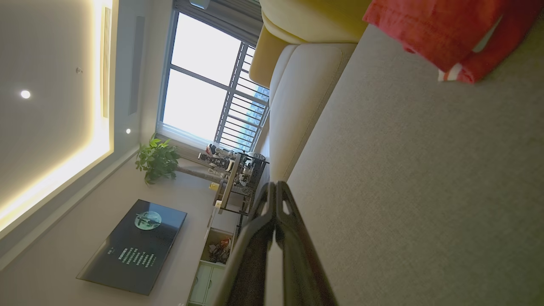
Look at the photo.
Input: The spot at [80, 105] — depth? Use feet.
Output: 8.2 feet, roughly.
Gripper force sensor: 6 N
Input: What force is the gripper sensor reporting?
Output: The gripper force sensor reads 6 N.
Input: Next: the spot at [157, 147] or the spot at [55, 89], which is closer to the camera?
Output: The spot at [55, 89] is nearer the lens.
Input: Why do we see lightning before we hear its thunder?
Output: Light travels much faster than sound, so the flash reaches us first.
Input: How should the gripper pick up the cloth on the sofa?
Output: Pinch a loose fold gently and lift slowly so the fabric doesn't snag or stretch.
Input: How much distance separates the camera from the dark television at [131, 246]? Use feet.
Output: About 8.2 feet from the camera.
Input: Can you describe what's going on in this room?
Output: This is a living room seen sideways, with a pale sofa in the foreground and some fabric draped on it. Beyond it are a bright window, a leafy green plant and a wall-mounted screen that is switched on. Warm strip lighting glows along the recessed ceiling.
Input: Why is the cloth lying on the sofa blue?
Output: It isn't blue; it's red.
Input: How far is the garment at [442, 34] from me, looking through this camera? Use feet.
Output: 0.5 feet.
